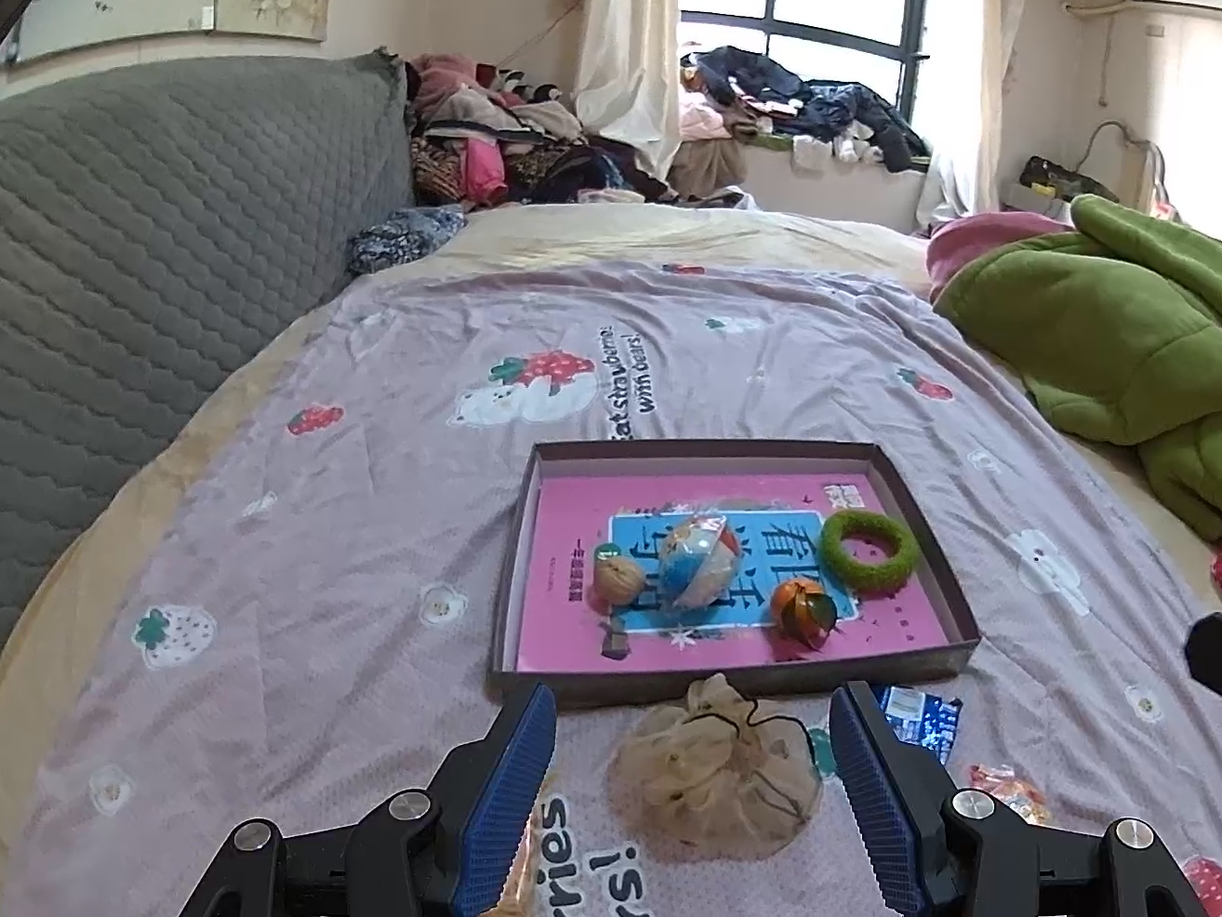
Suppose someone at the camera is told the walnut is rightward of the orange ball. Were they told the truth?

no

If I flick the orange ball sideways toward whichever left-or-right border of the image is closest, does it go left or right?

right

